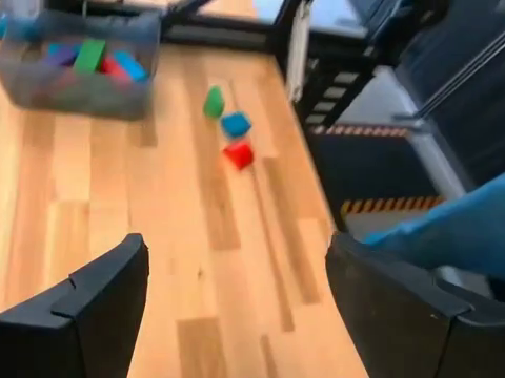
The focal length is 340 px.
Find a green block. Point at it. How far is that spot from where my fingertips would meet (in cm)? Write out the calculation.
Where the fingertips would meet: at (236, 251), depth ≈ 11.0 cm
Green block: at (215, 103), depth ≈ 49.5 cm
Forward = object depth - fingertip depth = 49.5 - 11.0 = 38.5 cm
Right of the fingertips ≈ 0.4 cm
Down from the fingertips ≈ -14.8 cm
Distance = √(forward² + right² + down²) = √(38.5² + 0.4² + (-14.8)²) = 41.2 cm
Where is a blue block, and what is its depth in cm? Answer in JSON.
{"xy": [236, 124], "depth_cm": 48.9}
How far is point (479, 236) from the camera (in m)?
0.774
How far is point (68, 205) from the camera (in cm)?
39.1
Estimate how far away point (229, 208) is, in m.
0.440
